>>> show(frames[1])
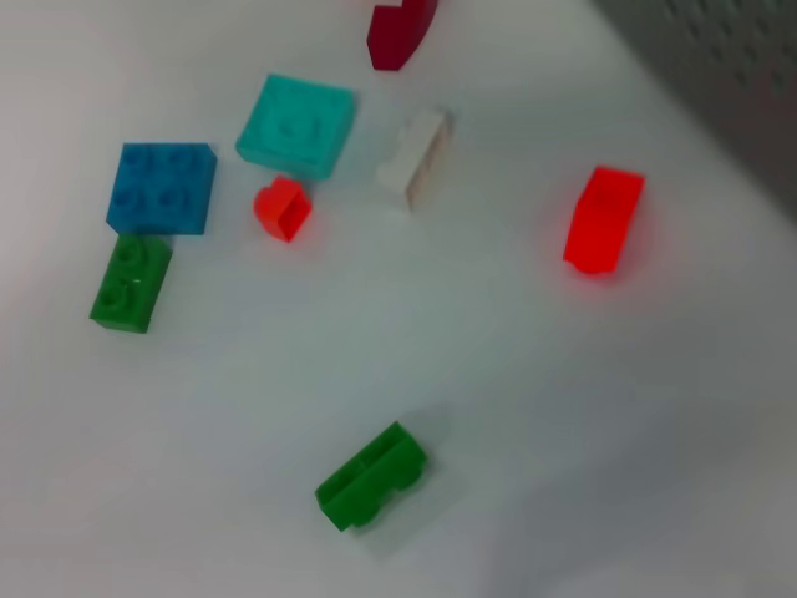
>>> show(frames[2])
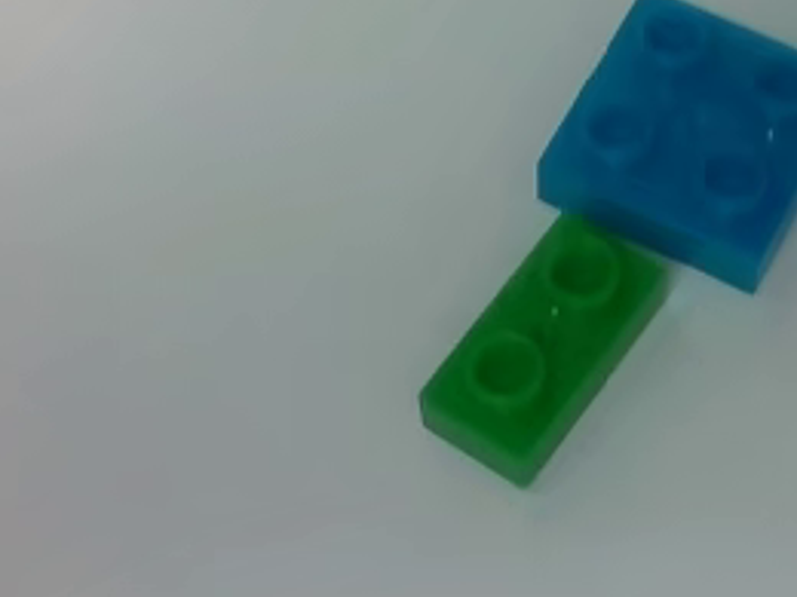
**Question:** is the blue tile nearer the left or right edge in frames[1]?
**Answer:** Left.

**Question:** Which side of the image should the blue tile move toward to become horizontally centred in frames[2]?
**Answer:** Left.

